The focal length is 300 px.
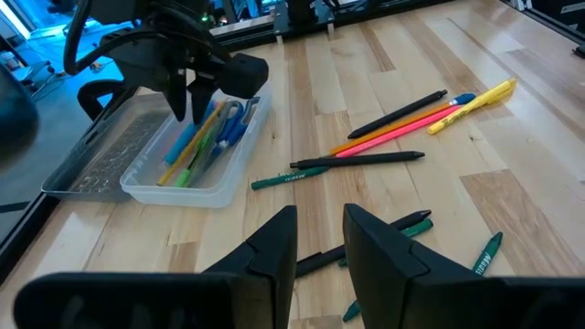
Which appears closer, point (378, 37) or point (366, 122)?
point (366, 122)

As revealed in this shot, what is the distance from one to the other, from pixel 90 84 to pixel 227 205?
17.20 inches

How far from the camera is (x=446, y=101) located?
1.210 feet

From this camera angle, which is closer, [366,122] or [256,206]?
[256,206]

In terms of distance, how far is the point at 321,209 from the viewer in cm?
29.4

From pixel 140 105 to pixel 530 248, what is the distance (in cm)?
56.1

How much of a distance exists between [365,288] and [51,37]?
515.1 cm

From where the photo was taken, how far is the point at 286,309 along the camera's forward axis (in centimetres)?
7.7

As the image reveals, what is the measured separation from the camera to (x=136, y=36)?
27.6 cm

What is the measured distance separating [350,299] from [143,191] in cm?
23.5

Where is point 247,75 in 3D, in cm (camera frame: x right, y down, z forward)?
(-4.9, -9.6, 30.7)

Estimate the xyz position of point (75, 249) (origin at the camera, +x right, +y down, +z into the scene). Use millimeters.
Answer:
(-244, 91, 327)

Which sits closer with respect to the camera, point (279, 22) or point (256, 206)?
point (256, 206)

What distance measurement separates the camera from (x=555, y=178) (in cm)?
26.3

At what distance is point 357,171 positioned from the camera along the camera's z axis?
319 millimetres

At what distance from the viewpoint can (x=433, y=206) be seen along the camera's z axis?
0.27m

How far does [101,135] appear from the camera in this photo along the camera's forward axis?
0.46 meters
